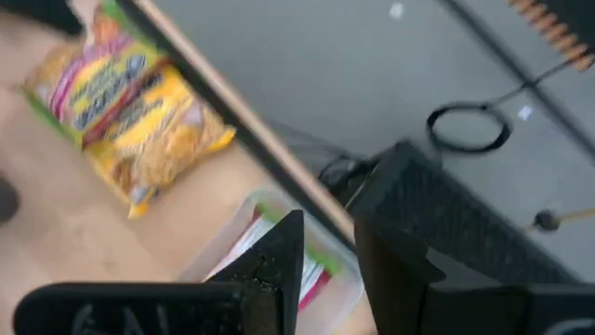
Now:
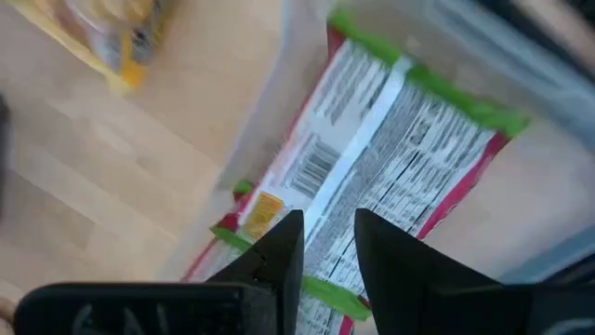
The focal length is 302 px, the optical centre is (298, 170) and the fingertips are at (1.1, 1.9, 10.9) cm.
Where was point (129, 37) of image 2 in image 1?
[153, 191]
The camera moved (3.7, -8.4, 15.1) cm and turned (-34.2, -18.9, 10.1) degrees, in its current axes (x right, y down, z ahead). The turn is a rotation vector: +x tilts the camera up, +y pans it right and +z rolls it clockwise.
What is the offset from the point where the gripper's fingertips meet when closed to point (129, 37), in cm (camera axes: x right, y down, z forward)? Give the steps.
In image 1: (153, 191)
Lens distortion: small
With the camera's turn undone = (153, 191) rotated by (34.2, 18.9, -10.1) degrees = (244, 20)
Disparity in x = 244 - 129 = 115 px
Pixels from centre = 244 - 298 = -54 px
Depth = (focal length · move right - pixels from centre · move ahead) / disparity = (302 · 3.7 - (-54) · 15.1) / 115 = (1117.4 - (-815.4)) / 115 = 1932.8 / 115 = 16.8 cm
Right of the camera ≈ -9.5 cm
Down from the camera ≈ -7.5 cm
From the fingertips = (right, down, depth) - fingertips = (-9.5, -7.5, 16.8) - (1.1, 1.9, 10.9) = (-10.6, -9.4, 5.9) cm
Between the fingers? no
